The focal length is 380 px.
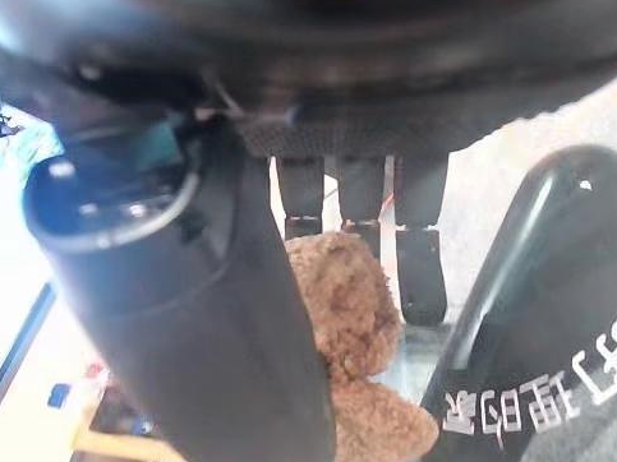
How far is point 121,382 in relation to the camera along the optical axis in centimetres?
6.1

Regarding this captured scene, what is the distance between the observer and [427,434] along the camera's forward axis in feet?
0.339

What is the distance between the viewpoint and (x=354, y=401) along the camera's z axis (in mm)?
95

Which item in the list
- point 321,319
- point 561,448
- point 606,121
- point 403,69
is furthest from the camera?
point 606,121

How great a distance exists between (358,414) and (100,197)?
0.077m

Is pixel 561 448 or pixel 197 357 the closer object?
pixel 197 357

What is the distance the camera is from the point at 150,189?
5.2 cm

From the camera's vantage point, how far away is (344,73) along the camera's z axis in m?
0.050

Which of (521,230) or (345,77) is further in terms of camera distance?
(521,230)

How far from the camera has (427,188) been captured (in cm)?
12.0

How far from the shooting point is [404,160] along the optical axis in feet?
0.378

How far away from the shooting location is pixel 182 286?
0.053 m

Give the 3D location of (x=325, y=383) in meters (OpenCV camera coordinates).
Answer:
(0.004, 0.033, 0.081)

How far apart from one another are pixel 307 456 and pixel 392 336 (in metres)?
0.041

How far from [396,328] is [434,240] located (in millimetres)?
38

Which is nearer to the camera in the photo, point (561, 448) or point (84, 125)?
point (84, 125)

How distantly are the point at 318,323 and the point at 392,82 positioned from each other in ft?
0.204

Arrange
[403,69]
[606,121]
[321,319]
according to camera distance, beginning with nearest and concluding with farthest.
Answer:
[403,69], [321,319], [606,121]

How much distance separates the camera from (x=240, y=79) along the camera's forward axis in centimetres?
5.1

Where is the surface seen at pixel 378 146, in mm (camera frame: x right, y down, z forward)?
(13, -15, 70)

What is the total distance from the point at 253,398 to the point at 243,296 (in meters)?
0.021

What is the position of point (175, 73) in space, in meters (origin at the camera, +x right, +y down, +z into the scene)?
(-0.016, -0.019, 0.050)

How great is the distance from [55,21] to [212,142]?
2.0 centimetres
